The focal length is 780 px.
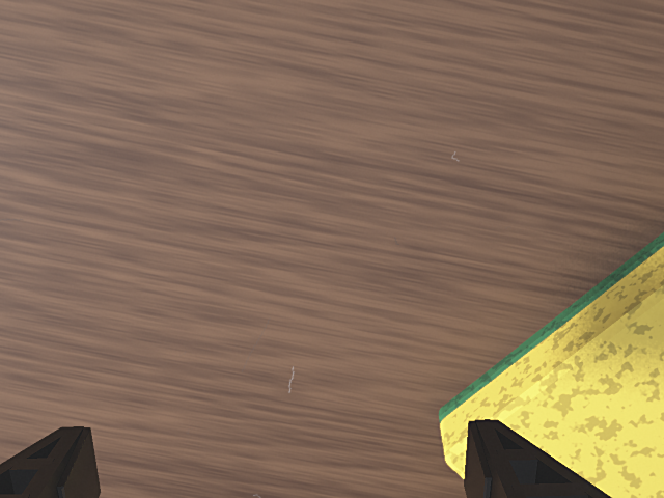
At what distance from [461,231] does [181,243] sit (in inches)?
3.32

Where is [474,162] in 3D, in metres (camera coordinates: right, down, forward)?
(0.041, -0.025, 0.223)

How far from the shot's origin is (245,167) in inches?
8.94

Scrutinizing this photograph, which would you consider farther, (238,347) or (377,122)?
(238,347)

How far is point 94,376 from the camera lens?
25.2cm

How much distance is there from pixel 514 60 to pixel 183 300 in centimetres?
12.2

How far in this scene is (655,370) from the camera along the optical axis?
0.696 ft

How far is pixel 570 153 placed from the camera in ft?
0.72

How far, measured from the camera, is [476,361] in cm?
24.4

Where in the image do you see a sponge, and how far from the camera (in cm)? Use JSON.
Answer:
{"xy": [660, 365], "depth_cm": 21.2}

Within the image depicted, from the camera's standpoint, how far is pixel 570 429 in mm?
219

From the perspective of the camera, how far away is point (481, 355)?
0.798 feet

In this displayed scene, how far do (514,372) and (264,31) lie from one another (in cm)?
12.3

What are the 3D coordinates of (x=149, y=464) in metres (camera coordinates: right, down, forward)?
(-0.061, 0.072, 0.262)

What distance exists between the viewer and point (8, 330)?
248mm
